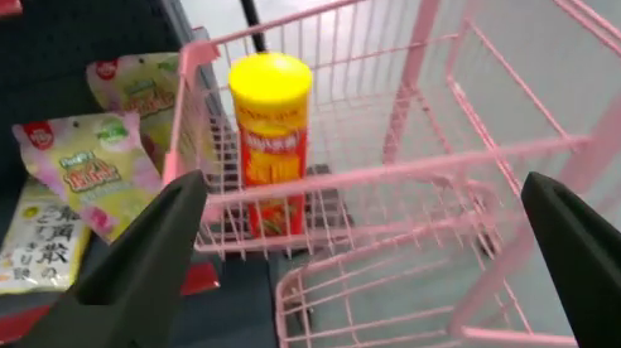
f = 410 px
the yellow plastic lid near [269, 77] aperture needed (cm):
6.7
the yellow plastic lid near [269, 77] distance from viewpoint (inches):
13.4
